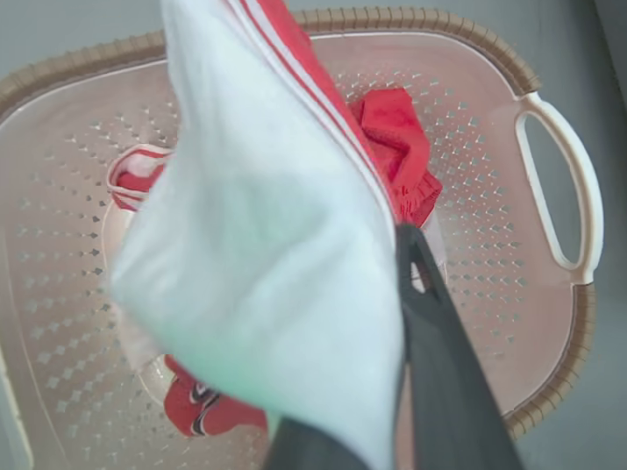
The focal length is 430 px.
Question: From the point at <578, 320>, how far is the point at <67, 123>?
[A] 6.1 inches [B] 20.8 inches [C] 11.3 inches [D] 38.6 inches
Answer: C

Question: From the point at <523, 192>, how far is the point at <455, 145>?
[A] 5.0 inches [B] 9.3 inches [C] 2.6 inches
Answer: C

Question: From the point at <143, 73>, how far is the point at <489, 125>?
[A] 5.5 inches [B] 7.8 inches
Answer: B

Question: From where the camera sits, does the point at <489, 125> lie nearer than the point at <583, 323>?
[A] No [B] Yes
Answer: A

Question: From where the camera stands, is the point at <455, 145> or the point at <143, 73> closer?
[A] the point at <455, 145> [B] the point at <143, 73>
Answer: B

